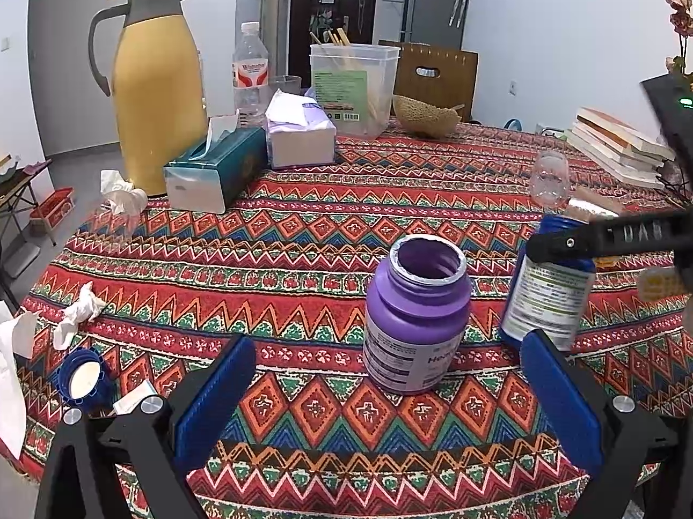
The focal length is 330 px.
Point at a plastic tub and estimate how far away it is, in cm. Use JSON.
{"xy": [352, 79], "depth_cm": 53.9}
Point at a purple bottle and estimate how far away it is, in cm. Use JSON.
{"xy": [417, 297], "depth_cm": 16.4}
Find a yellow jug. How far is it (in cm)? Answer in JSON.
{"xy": [161, 118], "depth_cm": 33.4}
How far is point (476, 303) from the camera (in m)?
0.288
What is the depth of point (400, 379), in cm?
19.4
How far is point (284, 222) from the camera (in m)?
0.360
